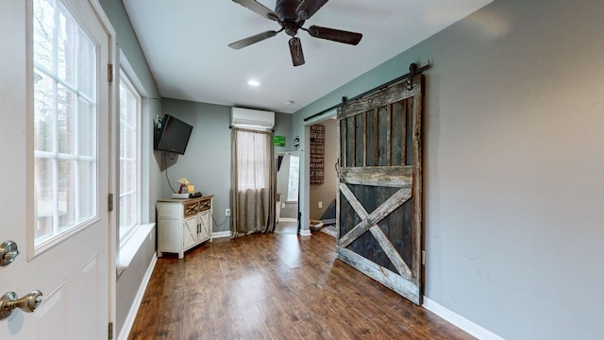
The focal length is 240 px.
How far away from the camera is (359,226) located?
308 centimetres

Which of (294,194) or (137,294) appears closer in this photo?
(137,294)

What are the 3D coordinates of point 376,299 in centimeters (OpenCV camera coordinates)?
(73, 127, 239)

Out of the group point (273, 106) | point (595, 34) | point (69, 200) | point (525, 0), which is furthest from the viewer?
point (273, 106)

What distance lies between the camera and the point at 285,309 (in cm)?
221

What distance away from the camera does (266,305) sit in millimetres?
2270

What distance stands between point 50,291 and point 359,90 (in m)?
3.17

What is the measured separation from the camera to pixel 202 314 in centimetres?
212

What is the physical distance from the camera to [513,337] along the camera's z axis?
5.53ft

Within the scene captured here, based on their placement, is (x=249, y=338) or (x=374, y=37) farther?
(x=374, y=37)

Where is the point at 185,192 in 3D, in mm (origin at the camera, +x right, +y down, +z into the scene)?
(-1832, 349, 3832)

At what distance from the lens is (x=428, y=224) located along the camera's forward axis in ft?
7.45

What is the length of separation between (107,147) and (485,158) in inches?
103

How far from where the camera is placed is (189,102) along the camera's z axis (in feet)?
14.1

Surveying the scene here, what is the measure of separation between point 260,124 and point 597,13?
417 centimetres

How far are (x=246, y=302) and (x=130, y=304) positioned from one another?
0.95 metres

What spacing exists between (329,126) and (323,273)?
11.7 ft

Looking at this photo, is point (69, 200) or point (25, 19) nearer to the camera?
point (25, 19)

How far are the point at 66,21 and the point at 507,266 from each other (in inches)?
115

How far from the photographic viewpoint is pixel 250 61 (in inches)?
109

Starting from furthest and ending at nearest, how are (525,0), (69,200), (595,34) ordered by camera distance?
(525,0) > (595,34) > (69,200)

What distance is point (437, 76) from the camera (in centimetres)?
220

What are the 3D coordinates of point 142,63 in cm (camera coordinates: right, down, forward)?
(-169, -113, 260)
